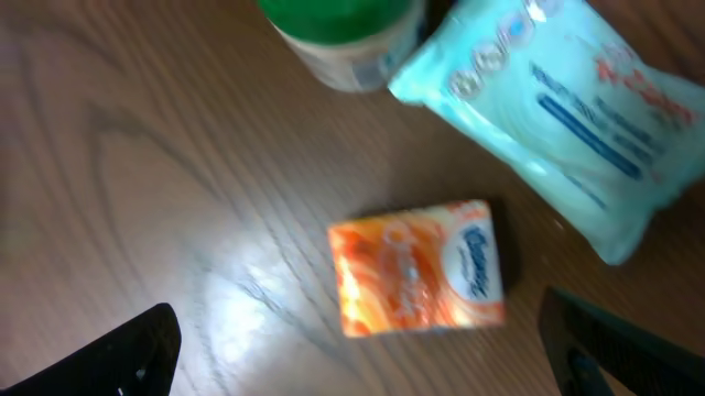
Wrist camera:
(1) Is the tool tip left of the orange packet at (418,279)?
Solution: yes
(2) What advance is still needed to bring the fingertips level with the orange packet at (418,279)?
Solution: 5.5 cm
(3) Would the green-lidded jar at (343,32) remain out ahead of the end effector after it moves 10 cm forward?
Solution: no
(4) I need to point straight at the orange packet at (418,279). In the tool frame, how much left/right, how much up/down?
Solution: 3.0 cm to the right; 2.7 cm down
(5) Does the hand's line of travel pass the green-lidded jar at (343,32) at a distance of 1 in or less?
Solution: no
